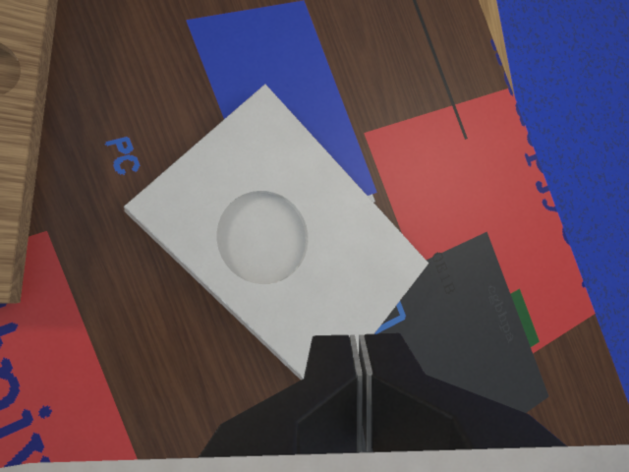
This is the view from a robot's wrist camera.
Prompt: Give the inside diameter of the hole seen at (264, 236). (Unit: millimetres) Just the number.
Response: 47

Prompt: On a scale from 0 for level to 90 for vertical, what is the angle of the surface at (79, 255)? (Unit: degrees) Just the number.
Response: 0

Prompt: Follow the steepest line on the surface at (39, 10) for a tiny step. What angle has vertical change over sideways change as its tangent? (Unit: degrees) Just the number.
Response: 1

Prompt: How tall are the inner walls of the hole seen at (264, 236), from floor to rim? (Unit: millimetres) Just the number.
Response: 4

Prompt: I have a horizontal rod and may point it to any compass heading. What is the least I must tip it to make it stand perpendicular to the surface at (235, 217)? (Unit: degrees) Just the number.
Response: 90

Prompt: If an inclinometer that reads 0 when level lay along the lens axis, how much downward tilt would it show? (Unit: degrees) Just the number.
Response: 68

